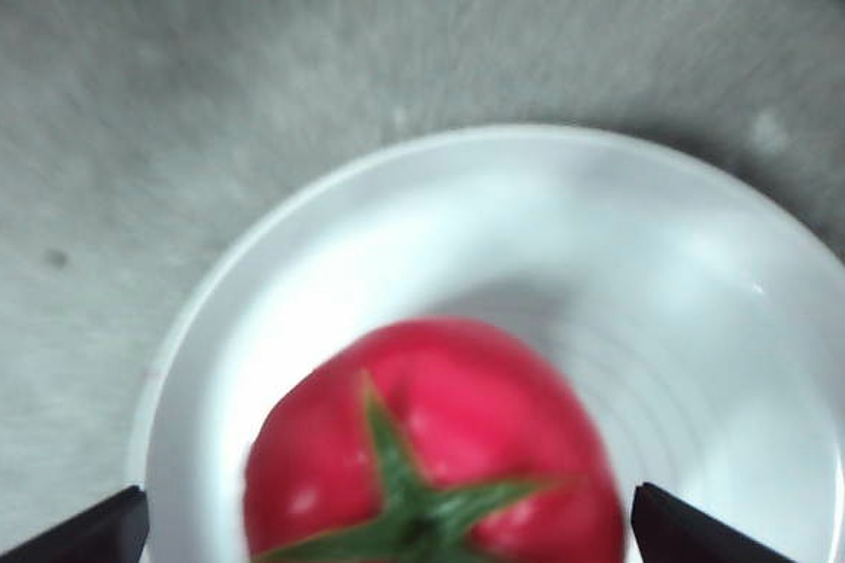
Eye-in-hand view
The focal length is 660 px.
Query: What vertical offset, in the gripper frame, lies between the plate at (349, 250) and the gripper's approach axis?
[a] down: 36 millimetres
[b] up: 36 millimetres
Result: [b] up: 36 millimetres
Query: Which way should the end effector shift to line up with the plate at (349, 250), left or right?
[a] left
[b] right
Result: [a] left
Query: Find the distance between the tomato at (435, 512) and the camera.
[a] 66 millimetres
[b] 98 millimetres
[c] 45 millimetres
[d] 30 millimetres
Result: [b] 98 millimetres
